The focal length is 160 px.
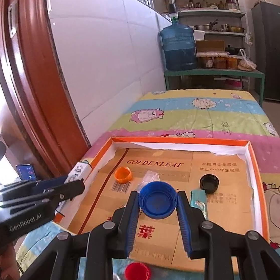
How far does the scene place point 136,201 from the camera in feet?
0.34

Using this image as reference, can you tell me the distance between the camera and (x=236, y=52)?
1629 mm

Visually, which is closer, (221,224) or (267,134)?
(221,224)

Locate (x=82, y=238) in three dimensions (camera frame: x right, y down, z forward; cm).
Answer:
(-3.3, 5.1, 6.7)

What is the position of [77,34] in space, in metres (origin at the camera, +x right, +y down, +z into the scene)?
(-0.185, -0.300, 0.337)

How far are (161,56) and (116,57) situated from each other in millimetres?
690

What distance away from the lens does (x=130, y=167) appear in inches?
11.90

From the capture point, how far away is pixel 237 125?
346mm

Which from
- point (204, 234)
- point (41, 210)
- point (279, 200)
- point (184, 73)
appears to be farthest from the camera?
point (184, 73)

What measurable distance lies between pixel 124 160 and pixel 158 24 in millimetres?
1225

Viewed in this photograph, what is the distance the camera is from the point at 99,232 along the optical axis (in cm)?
6.6

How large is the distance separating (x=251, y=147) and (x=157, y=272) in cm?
24.8

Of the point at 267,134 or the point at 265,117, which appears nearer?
the point at 267,134

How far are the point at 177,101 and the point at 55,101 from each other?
1.374 ft

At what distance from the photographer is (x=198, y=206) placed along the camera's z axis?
18.1 cm

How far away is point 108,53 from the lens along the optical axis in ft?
1.58

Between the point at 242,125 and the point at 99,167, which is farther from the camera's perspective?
the point at 242,125

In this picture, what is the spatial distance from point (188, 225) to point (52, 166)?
42.6 cm

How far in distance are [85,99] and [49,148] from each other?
0.16 metres

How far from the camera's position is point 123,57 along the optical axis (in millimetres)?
578

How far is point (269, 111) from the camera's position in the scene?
132.9 centimetres

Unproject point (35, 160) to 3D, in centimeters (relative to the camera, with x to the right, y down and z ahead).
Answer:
(-39.0, 6.4, 47.1)

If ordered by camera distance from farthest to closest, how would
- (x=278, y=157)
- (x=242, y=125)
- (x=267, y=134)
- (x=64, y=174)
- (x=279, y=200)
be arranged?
(x=64, y=174), (x=242, y=125), (x=267, y=134), (x=278, y=157), (x=279, y=200)
